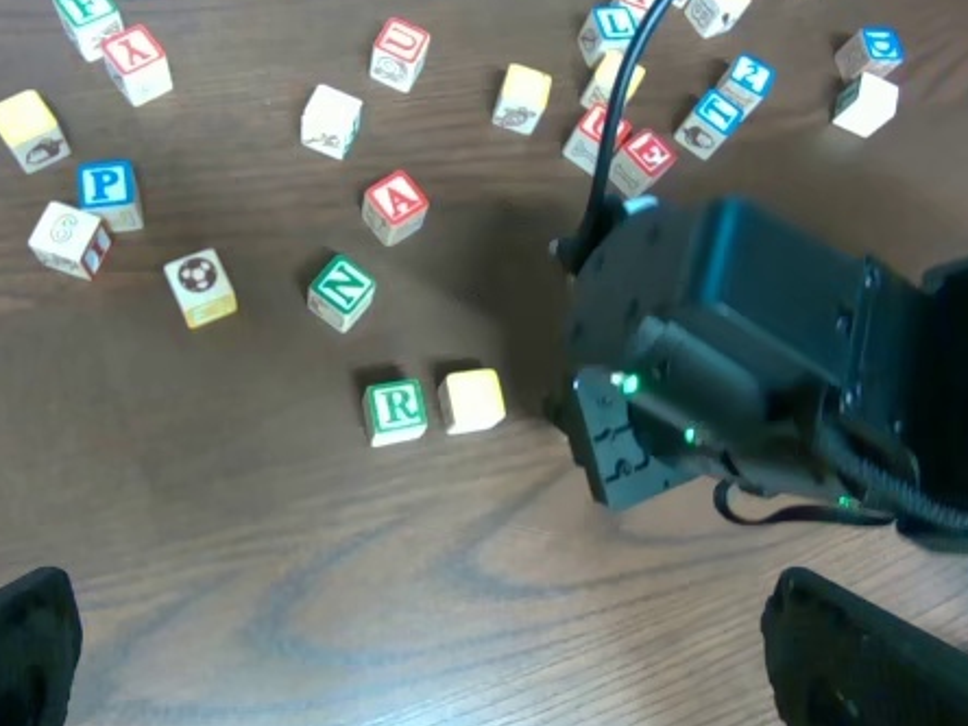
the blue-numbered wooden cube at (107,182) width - 3.2 cm
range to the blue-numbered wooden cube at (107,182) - 40.4 cm
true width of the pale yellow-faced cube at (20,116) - 3.1 cm
